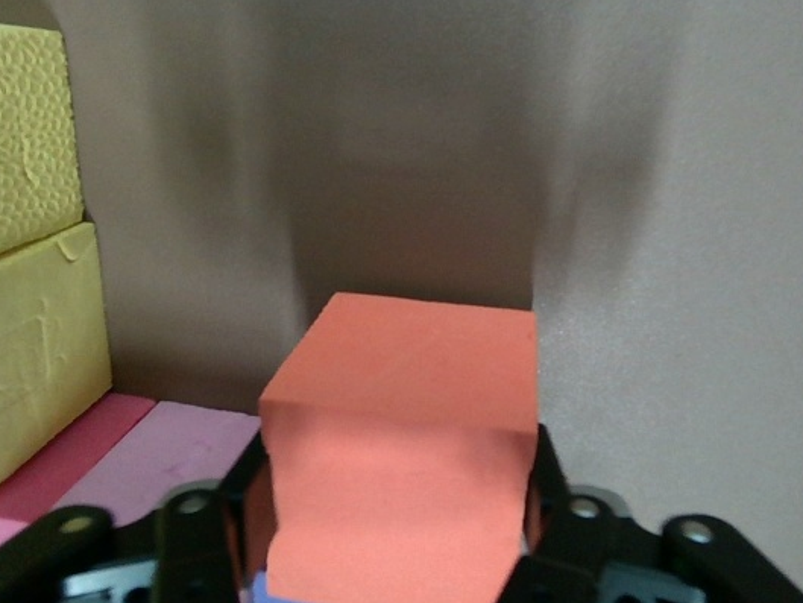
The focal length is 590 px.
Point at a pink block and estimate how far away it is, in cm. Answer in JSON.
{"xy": [28, 494], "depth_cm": 16.8}
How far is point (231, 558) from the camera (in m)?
0.091
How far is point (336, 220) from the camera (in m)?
0.181
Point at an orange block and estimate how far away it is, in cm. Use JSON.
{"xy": [401, 407], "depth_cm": 13.0}
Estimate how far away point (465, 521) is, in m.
0.134
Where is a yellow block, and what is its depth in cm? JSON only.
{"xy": [17, 195], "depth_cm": 16.4}
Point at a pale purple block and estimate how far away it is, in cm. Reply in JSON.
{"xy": [185, 444], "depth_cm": 19.5}
